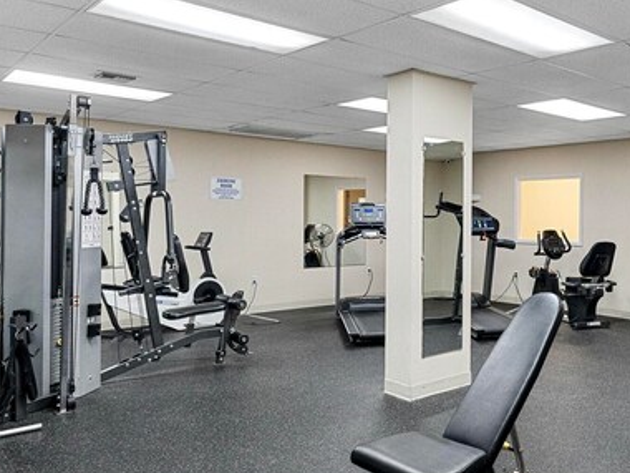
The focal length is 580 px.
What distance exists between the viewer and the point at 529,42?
3.56 metres

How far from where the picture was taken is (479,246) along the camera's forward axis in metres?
9.65

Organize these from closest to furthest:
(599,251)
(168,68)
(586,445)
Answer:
(586,445)
(168,68)
(599,251)

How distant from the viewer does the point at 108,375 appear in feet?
14.8

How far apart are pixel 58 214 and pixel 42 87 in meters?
1.39

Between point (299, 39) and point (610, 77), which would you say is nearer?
point (299, 39)

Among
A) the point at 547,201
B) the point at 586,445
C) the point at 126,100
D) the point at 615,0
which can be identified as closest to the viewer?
the point at 615,0

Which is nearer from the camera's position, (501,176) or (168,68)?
(168,68)

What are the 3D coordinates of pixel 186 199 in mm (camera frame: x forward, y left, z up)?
(7192, 1582, 450)

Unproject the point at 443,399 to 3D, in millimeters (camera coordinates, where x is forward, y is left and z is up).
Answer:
(4213, -929, -1174)

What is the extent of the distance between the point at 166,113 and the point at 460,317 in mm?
3616

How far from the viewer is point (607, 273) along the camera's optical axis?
7.25 m

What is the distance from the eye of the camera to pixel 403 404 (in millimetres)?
4102

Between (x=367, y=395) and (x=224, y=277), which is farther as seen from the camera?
(x=224, y=277)

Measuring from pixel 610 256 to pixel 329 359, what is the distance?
4.08 meters

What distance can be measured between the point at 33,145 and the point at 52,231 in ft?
1.90

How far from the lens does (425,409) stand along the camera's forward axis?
399 cm

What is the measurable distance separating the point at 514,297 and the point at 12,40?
7.65 metres

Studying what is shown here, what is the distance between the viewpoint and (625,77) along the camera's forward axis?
426 cm

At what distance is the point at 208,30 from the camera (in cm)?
342

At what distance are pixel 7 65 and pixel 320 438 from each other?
3.30 meters

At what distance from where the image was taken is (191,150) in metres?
7.22

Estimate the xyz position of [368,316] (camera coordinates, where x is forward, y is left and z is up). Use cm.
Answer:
(694, -64, -95)
